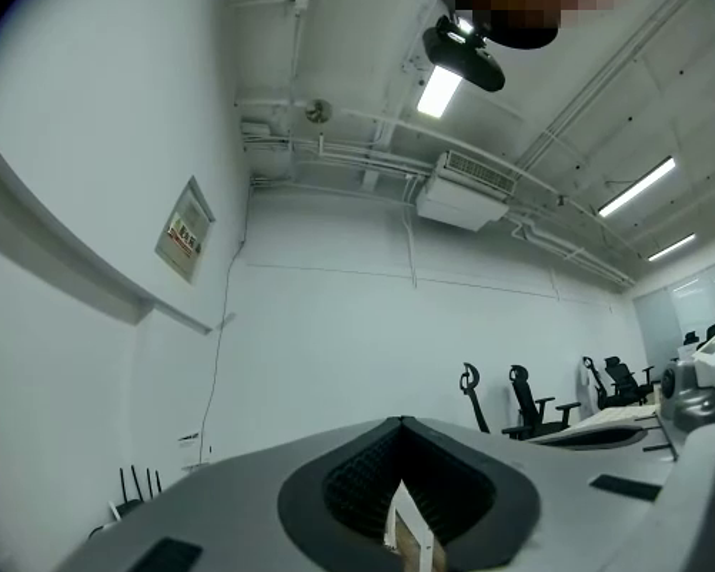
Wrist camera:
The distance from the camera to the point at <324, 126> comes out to 5.6ft.
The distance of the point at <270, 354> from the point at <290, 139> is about 5.7ft.
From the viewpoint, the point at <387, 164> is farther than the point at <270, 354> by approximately 1.1ft.
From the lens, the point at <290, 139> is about 5.4ft away.
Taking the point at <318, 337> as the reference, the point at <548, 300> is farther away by 2.1ft.
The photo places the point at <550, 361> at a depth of 6.3ft.
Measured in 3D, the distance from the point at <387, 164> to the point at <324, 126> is 2.1ft.
